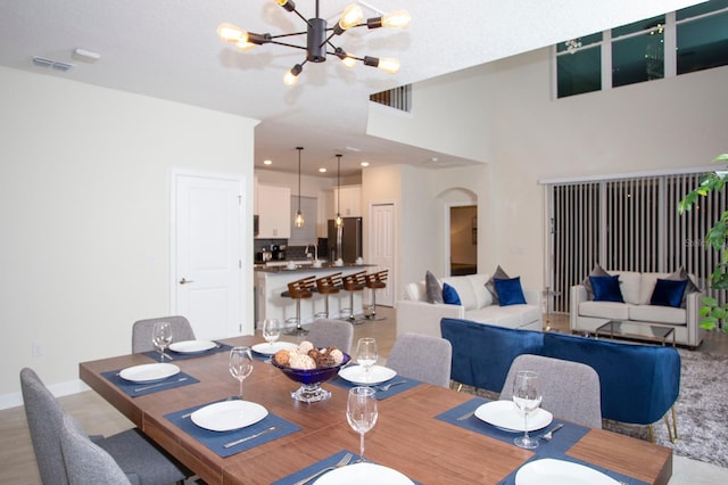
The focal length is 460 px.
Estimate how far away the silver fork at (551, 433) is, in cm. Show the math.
Opposite edges: (542, 439), (564, 424)
Actual size ≈ 8.5 cm
Apparent size = sqrt((564 - 542)^2 + (439 - 424)^2) = 27 px
Distance from the camera = focal length * actual size / apparent size = 460 * 8.5 / 27 = 144.8 cm
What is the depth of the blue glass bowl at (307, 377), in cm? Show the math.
Opposite edges: (270, 362), (350, 357)
Actual size ≈ 30.6 cm
Apparent size = sqrt((350 - 270)^2 + (362 - 357)^2) = 80 px
Distance from the camera = focal length * actual size / apparent size = 460 * 30.6 / 80 = 175.9 cm
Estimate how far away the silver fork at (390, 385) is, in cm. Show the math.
Opposite edges: (378, 390), (405, 380)
Actual size ≈ 12.2 cm
Apparent size = sqrt((405 - 378)^2 + (390 - 380)^2) = 29 px
Distance from the camera = focal length * actual size / apparent size = 460 * 12.2 / 29 = 193.5 cm
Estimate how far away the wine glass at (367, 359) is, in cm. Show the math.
Opposite edges: (367, 337), (367, 376)
Actual size ≈ 15.7 cm
Apparent size = 376 - 337 = 39 px
Distance from the camera = focal length * actual size / apparent size = 460 * 15.7 / 39 = 185.2 cm
